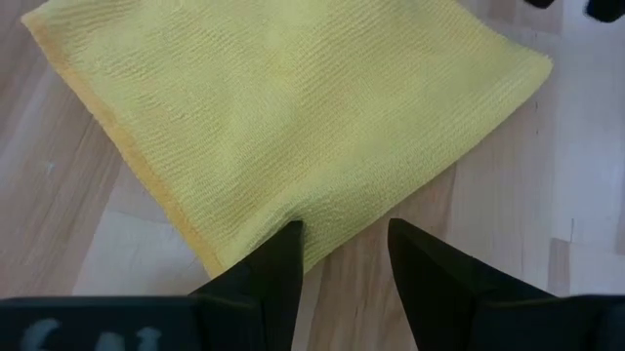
- would 4 cm of forward travel leave the gripper short of the yellow microfiber towel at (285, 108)
(yes/no)
- No
- how far left-right is the yellow microfiber towel relative to the hand
No need to be exact.
- I'd say 2 cm left.
